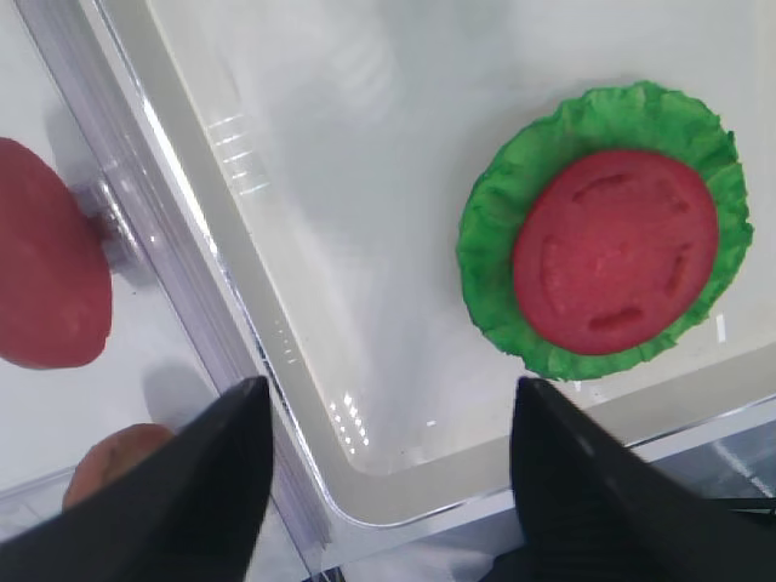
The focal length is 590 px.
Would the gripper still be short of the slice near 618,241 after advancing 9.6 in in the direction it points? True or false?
false

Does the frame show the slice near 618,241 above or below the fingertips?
above

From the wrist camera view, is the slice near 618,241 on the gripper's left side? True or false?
false

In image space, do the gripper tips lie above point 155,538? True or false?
true

